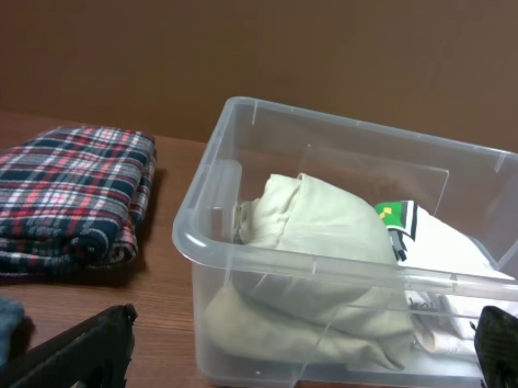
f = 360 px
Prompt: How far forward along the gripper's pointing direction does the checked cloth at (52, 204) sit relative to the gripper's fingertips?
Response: 7.5 inches

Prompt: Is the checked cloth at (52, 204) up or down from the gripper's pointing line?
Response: down

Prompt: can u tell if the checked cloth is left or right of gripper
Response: left

